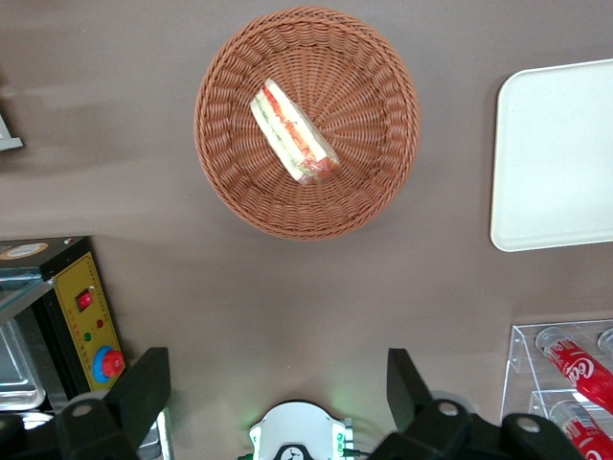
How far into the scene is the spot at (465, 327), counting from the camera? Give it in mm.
647 mm
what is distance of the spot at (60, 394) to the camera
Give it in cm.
53.8 cm
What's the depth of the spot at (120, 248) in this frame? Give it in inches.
23.8 in
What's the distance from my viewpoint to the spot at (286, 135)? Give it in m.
0.443 m
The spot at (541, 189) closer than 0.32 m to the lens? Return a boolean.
false
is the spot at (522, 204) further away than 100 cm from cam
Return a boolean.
false
